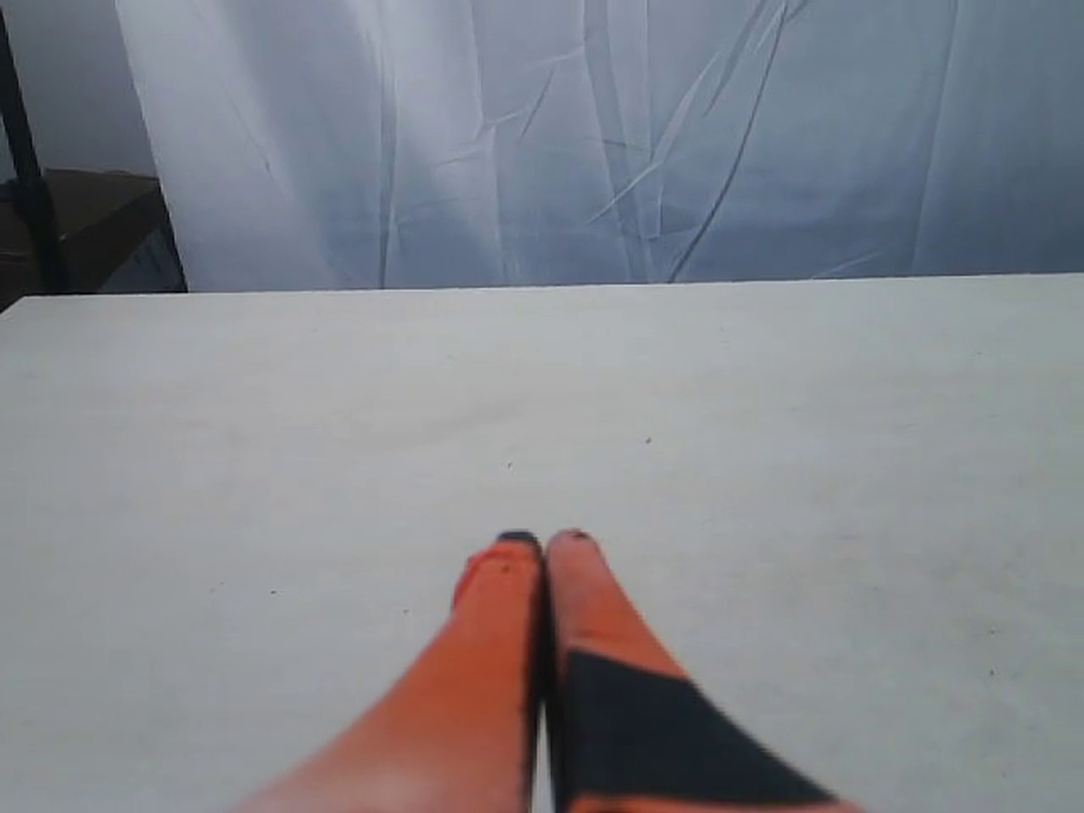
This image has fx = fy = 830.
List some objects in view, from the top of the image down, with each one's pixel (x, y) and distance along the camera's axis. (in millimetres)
white plastic sheet: [297, 143]; 774 mm
black pole: [33, 199]; 795 mm

